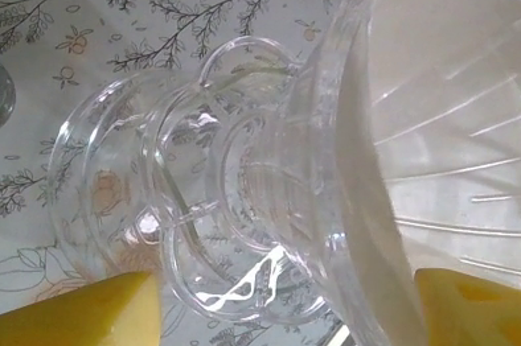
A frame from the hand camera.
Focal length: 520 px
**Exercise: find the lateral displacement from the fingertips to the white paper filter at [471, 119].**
5.7 cm to the right

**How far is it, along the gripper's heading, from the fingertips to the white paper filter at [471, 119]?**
about 6.9 cm

